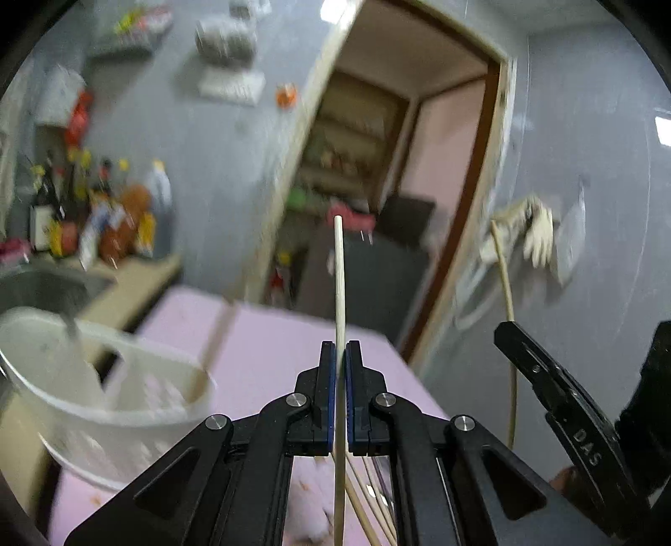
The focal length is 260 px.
> What's the distance to the point at (423, 88) from the camera position?
roughly 157.5 centimetres
> How far off is the point at (479, 361) from whoever took this picture?
roughly 86.4 centimetres
> Which is closer to the camera if you compare the point at (195, 127) and the point at (409, 105)?
the point at (195, 127)
> Is the point at (484, 421) located more distant from the camera compared to the point at (315, 187)? True or false?
false
> How far off is the point at (531, 260) from whoever took this picture?
roughly 72.0 centimetres
> Can you estimate how far the point at (409, 105) is from the point at (423, 88)?
roughly 20.7 centimetres
